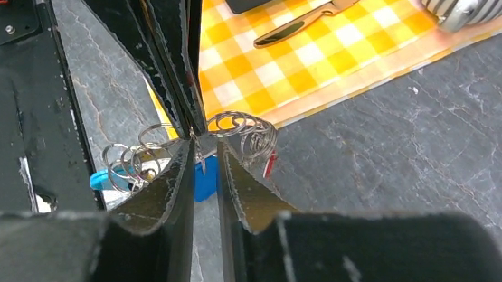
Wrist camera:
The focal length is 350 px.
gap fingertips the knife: 35.3 centimetres
